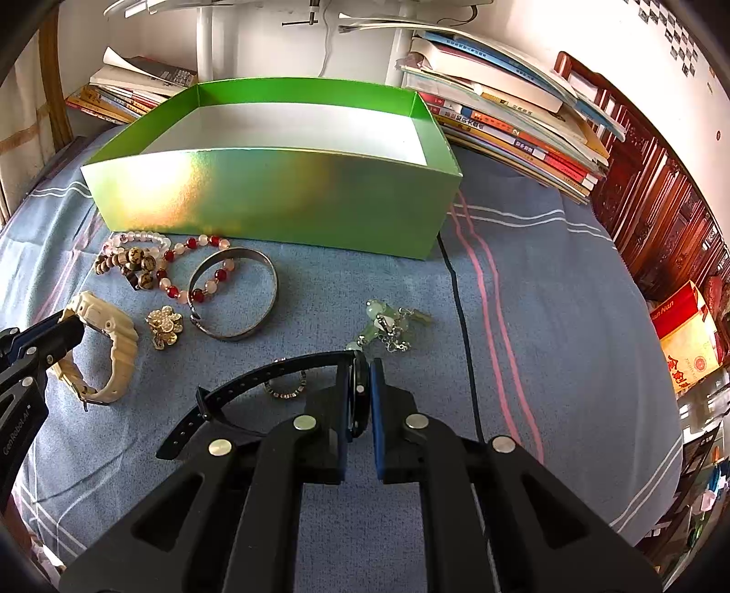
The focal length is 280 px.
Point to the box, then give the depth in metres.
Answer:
(273, 200), 0.156 metres

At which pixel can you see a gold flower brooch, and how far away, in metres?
[164, 326], 0.126 metres

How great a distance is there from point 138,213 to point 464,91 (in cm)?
35.5

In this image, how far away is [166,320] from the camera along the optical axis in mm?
130

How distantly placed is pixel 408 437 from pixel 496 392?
10.1 centimetres

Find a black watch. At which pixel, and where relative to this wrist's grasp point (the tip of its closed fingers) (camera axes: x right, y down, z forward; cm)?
[273, 369], offset (-4.2, -0.2, -0.6)

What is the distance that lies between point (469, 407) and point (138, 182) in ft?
0.83

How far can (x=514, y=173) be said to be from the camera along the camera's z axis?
304 millimetres

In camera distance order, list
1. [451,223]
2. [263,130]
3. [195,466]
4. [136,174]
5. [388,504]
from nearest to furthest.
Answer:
[195,466]
[388,504]
[136,174]
[451,223]
[263,130]

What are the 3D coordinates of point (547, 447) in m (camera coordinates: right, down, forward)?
(0.115, 0.093, 0.126)

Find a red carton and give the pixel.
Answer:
(684, 338)

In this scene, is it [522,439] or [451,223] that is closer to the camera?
[522,439]

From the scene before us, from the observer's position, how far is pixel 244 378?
119mm

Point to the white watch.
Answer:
[115,338]

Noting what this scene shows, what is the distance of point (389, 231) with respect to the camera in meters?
0.17

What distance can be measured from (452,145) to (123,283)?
0.38m

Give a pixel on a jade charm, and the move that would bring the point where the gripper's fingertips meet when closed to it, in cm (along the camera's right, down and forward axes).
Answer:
(388,323), offset (1.3, -2.2, 2.1)

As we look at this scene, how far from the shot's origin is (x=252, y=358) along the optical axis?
0.461 feet

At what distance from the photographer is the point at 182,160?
0.13 m

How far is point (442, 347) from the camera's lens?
0.524ft

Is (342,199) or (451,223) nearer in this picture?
(342,199)

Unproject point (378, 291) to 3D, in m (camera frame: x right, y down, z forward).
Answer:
(0.011, -0.003, 0.177)

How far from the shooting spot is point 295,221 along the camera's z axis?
0.17m
